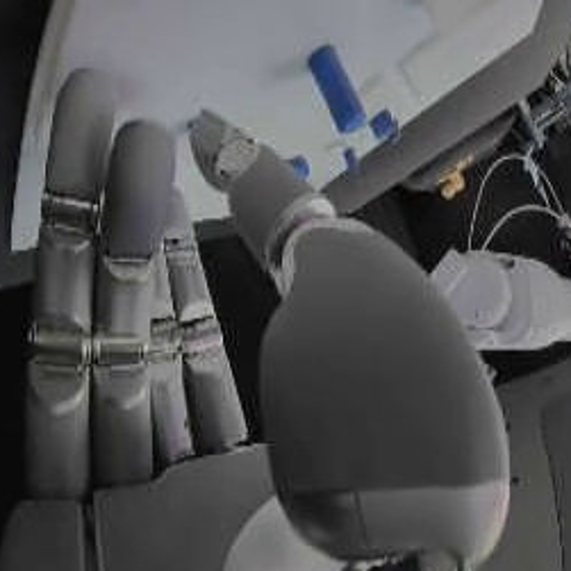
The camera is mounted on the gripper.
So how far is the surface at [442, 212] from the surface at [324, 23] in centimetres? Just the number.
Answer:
318.9
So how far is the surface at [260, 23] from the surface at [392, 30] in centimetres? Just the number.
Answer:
10.0
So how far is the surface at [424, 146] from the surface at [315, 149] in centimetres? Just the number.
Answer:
36.6
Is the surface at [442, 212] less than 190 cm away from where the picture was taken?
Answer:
No.
